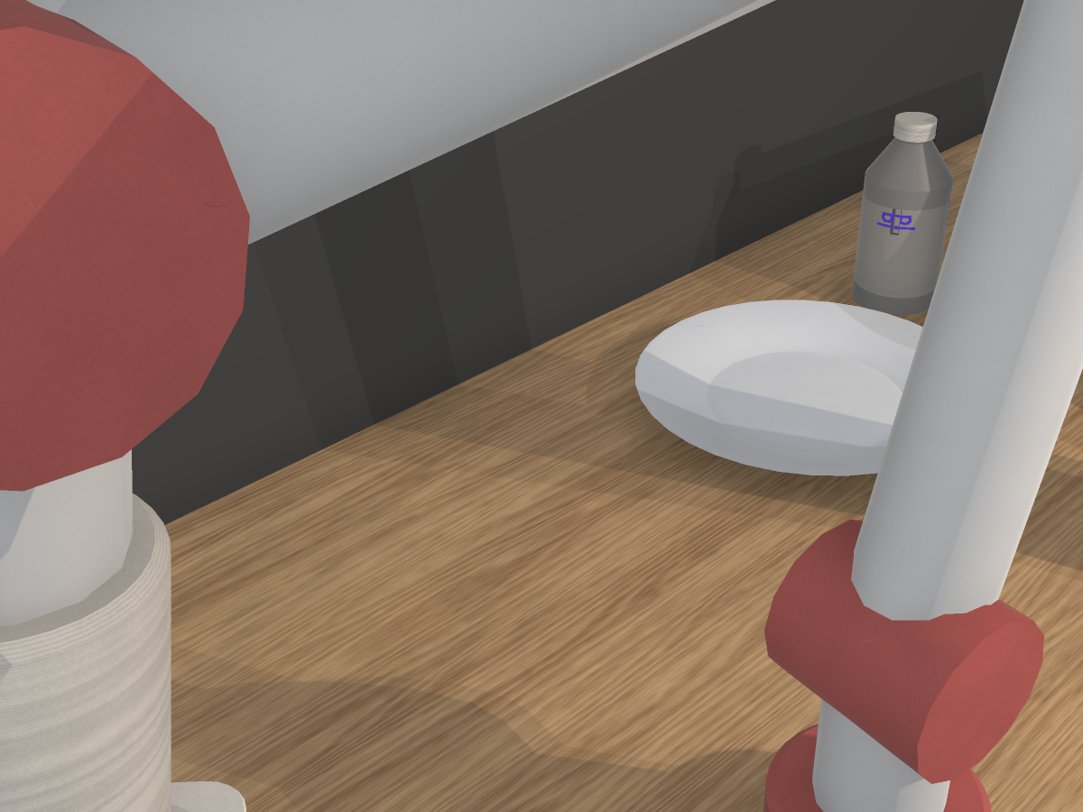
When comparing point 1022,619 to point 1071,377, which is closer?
point 1071,377

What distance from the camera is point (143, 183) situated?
195 mm

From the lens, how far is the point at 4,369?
19.4 cm

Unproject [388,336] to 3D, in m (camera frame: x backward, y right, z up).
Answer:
(-0.859, -0.102, 0.046)

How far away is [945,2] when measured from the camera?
3.901 ft

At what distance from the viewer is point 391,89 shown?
0.228 m

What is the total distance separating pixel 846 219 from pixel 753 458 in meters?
0.429

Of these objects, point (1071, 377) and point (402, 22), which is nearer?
point (402, 22)

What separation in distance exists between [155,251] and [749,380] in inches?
29.02

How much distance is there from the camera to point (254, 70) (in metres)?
0.213

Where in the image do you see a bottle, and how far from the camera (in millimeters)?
[902, 220], 953 millimeters

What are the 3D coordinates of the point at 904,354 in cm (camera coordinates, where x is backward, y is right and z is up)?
(-91.8, 25.9, 3.7)

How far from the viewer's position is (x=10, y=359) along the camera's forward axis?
0.636 ft

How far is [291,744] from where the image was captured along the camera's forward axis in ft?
2.064

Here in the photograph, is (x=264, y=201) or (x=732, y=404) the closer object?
(x=264, y=201)

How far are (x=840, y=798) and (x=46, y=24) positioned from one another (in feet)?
1.465

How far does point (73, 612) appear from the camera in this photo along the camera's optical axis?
0.234 meters

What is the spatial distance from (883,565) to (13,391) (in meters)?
0.352
